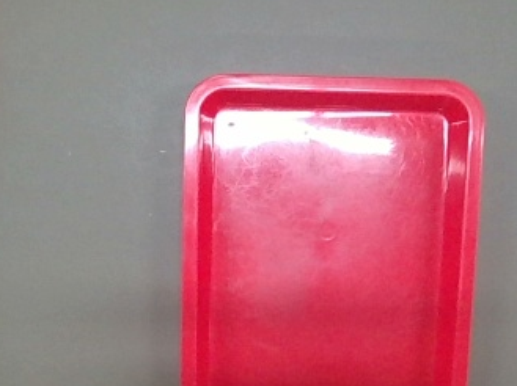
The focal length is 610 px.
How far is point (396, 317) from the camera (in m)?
0.583
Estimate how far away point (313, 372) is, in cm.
58.9
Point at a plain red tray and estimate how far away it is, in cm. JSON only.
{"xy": [333, 187], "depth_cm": 56.8}
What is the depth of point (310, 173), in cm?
56.7
